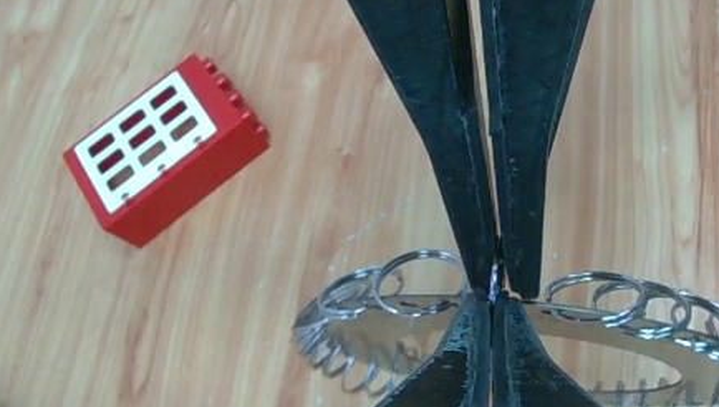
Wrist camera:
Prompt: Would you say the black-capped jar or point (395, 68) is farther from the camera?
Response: This image doesn't seem to have a black-capped jar in it.

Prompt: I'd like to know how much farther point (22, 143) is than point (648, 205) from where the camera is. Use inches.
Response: 7.0 in

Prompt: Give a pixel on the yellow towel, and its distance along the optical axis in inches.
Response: I don't see the yellow towel anywhere in the frame.

